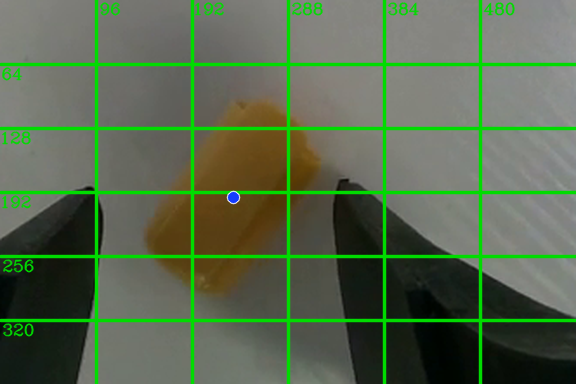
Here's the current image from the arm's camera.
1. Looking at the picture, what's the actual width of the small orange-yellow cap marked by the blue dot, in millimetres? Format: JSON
{"value_mm": 23}
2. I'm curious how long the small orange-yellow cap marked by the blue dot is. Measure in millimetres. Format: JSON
{"value_mm": 41}
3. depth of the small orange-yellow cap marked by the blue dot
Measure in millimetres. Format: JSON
{"value_mm": 141}
